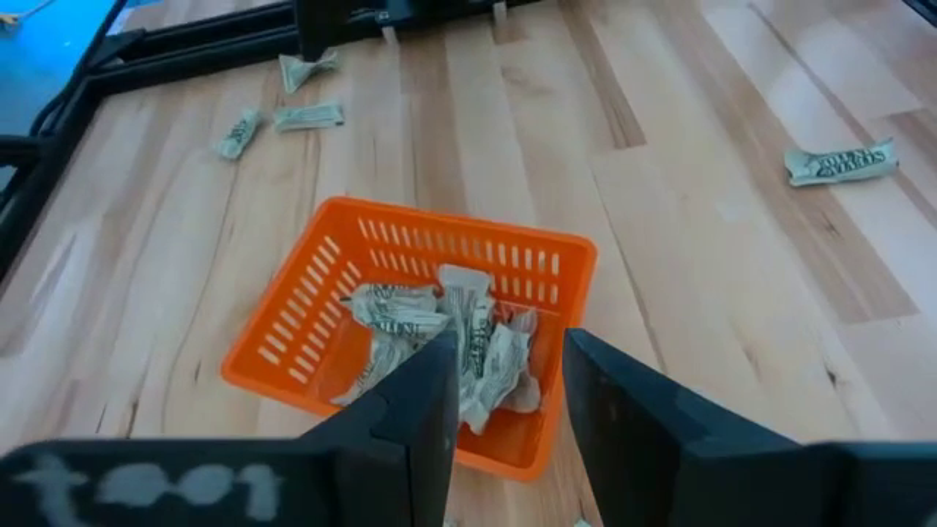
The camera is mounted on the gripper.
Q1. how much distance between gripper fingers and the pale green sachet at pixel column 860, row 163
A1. 0.295 m

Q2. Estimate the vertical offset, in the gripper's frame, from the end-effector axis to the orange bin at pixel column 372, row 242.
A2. 0.026 m down

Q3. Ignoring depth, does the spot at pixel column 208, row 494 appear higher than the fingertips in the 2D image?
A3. no

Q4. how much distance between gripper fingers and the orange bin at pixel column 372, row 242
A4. 0.186 m

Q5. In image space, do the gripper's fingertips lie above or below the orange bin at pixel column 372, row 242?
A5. below

